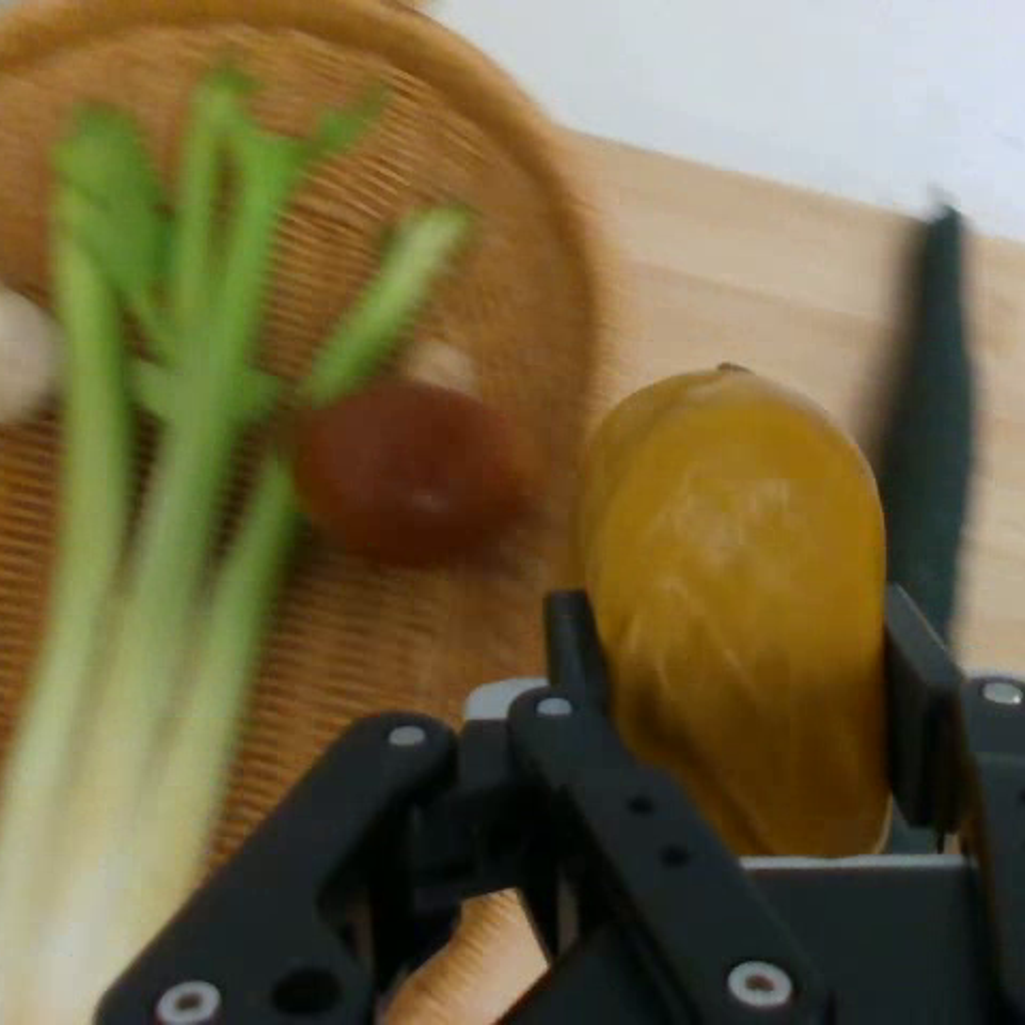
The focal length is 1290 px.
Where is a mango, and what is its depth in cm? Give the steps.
Pixel: (739, 579)
Opposite edges: (593, 614), (883, 607)
Span in pixels = √((883 − 593)² + (614 − 607)²) = 290 px
Physical span ≈ 3.9 cm
Distance = focal length × physical span / span in pixels = 1290 × 3.9 / 290 = 17.3 cm
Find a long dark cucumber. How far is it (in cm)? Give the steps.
Pixel: (932, 404)
Opposite edges: (881, 422), (975, 425)
Span in pixels = √((975 − 881)² + (425 − 422)²) = 94 px
Physical span ≈ 3.2 cm
Distance = focal length × physical span / span in pixels = 1290 × 3.2 / 94 = 43.9 cm
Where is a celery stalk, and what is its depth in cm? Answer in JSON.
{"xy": [154, 579], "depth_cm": 39.8}
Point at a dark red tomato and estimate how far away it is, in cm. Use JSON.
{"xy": [406, 468], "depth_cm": 37.1}
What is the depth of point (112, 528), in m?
0.408
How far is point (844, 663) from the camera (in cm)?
17.2
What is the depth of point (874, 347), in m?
0.462
